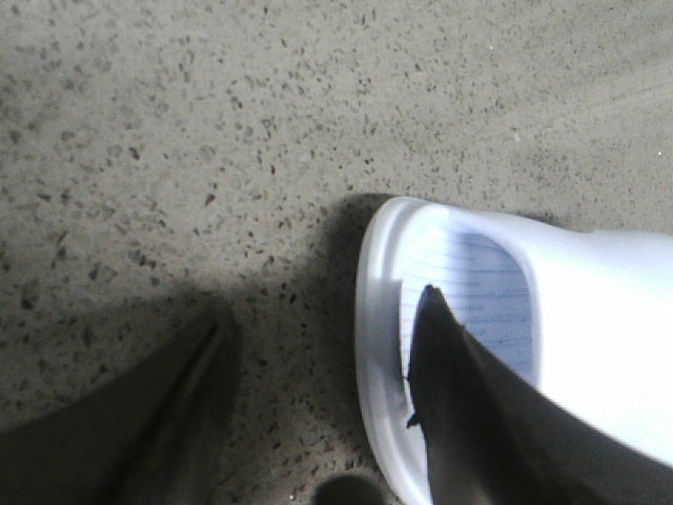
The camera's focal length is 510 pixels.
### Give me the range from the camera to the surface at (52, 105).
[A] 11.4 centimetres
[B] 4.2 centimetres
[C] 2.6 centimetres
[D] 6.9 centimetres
A

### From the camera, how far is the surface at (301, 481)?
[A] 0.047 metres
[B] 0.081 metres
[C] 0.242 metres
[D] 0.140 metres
D

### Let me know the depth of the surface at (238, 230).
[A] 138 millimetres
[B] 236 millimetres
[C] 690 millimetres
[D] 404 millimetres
A

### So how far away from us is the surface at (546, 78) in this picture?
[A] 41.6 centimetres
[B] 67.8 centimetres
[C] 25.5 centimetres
C

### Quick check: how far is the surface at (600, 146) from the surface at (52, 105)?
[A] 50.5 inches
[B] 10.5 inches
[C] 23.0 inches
B

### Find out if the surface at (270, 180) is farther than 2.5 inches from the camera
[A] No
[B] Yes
B

